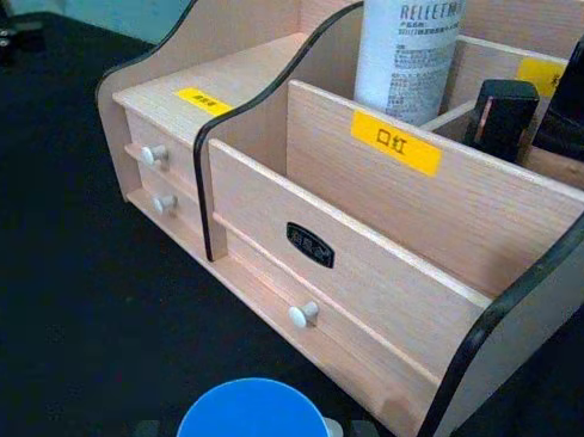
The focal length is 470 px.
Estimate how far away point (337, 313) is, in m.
0.232
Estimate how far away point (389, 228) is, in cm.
24.9
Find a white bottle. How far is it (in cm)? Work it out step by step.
Pixel: (407, 36)
Edges: (360, 54), (450, 63)
Apparent span = sqrt((450 - 360)^2 + (63 - 54)^2) = 90 px
Real span: about 4.2 cm
Depth = focal length * real span / apparent span = 470 * 4.2 / 90 = 21.9 cm
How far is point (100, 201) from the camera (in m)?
0.374
